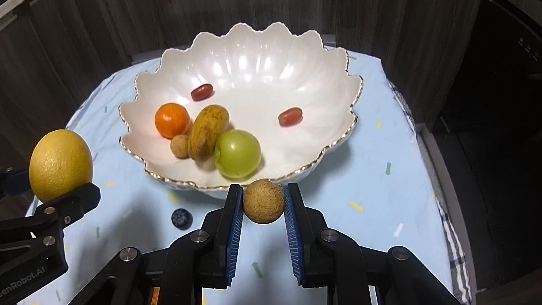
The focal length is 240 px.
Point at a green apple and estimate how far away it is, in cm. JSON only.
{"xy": [238, 158], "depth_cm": 21.7}
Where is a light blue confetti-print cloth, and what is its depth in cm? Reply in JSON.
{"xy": [386, 182], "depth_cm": 21.9}
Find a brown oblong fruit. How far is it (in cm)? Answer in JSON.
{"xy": [207, 131], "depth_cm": 23.4}
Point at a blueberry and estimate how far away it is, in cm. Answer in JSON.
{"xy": [182, 217], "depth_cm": 21.4}
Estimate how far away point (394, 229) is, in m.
0.185
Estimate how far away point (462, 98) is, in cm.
51.6
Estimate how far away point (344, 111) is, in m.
0.235
